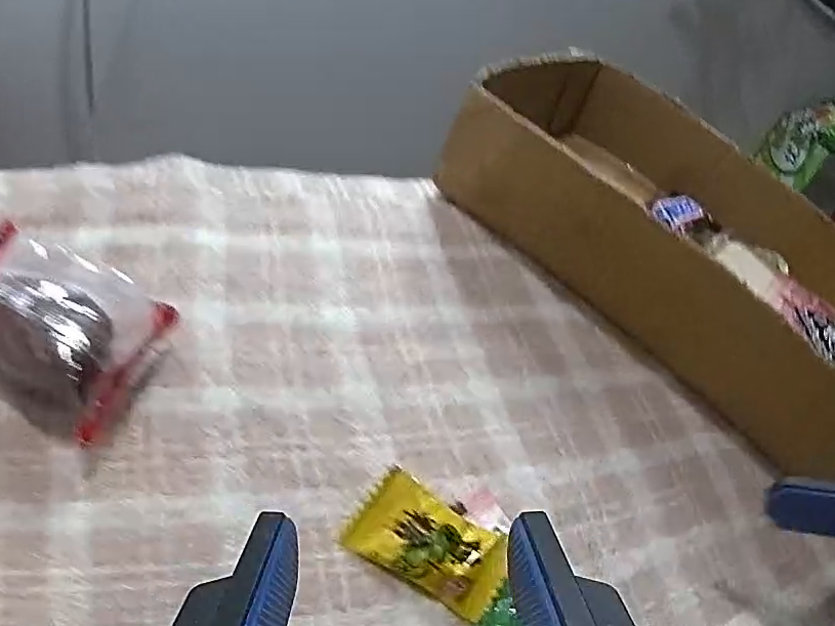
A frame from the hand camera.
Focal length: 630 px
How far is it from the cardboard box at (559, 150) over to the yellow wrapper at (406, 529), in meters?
The estimated distance from the yellow wrapper at (406, 529) to the cardboard box at (559, 150) is 0.164 meters.

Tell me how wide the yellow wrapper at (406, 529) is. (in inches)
The width of the yellow wrapper at (406, 529) is 0.9 inches.

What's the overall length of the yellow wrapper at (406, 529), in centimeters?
A ruler laid along the yellow wrapper at (406, 529) would read about 4.5 centimeters.

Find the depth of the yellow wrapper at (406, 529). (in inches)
From where the picture was taken, the yellow wrapper at (406, 529) is about 6.8 inches away.

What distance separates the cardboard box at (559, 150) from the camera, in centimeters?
The distance from the camera to the cardboard box at (559, 150) is 24.2 centimeters.

